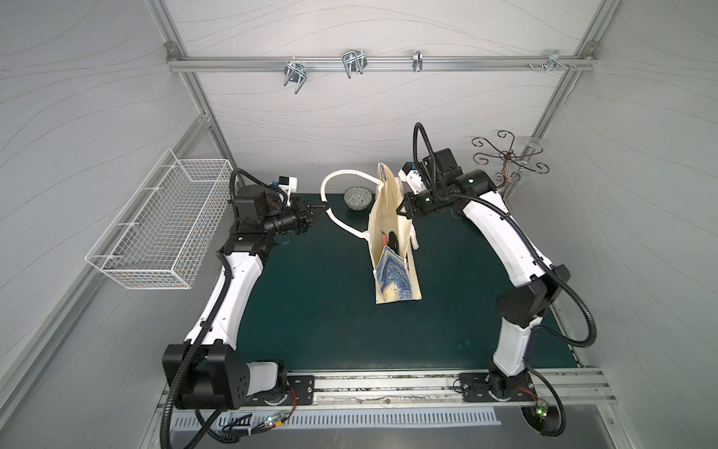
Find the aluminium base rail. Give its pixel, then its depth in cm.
(567, 386), 77.2 cm
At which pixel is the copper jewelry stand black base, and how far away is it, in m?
(510, 155), 0.912 m
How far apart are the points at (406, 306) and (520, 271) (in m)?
0.491
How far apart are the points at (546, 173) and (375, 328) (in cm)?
72.5
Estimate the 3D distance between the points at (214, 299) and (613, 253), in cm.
96.7
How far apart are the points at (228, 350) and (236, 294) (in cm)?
9.8
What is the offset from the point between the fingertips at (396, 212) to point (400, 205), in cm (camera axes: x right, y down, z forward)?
0.9, -1.7, -3.1
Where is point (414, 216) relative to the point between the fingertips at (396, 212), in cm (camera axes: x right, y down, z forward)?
3.4, 1.4, -10.6
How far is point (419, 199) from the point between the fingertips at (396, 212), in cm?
12.2
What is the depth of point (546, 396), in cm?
75.4
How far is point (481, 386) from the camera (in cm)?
75.1
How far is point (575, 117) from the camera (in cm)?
87.7
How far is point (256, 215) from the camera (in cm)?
57.5
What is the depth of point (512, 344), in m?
0.595
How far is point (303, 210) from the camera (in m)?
0.644
